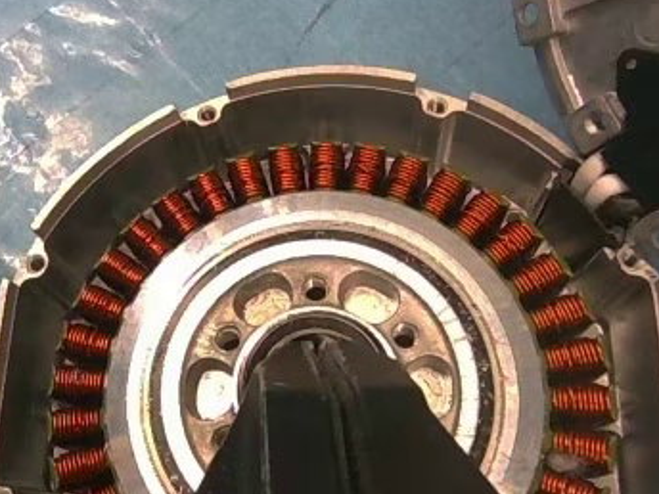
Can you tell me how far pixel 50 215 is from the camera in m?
0.11

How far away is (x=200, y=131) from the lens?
11.8 cm

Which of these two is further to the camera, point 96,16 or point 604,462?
point 96,16

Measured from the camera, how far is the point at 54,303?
0.11 meters

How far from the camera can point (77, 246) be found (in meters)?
0.11

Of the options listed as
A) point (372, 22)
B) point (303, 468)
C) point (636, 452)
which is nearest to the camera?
point (303, 468)

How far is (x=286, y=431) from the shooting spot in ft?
0.23

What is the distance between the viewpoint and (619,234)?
0.360 ft

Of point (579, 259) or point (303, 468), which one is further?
point (579, 259)

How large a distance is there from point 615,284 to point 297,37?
3.47 inches

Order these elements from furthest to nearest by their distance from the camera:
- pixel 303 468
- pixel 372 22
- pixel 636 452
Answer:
1. pixel 372 22
2. pixel 636 452
3. pixel 303 468

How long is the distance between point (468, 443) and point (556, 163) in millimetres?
42

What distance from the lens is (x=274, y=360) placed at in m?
0.10

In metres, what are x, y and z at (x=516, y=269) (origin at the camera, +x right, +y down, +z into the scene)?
(0.027, 0.003, 0.117)

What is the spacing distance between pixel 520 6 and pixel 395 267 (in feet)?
0.14

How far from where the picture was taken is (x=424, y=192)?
0.12 metres

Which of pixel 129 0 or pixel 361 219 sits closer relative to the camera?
pixel 361 219

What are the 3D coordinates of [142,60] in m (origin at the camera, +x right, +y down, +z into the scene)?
(-0.042, -0.042, 0.166)

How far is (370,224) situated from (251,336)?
0.03 meters

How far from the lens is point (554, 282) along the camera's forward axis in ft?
0.38

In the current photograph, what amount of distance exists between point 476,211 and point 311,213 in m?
0.03

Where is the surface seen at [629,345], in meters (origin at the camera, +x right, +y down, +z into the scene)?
(0.042, 0.014, 0.112)
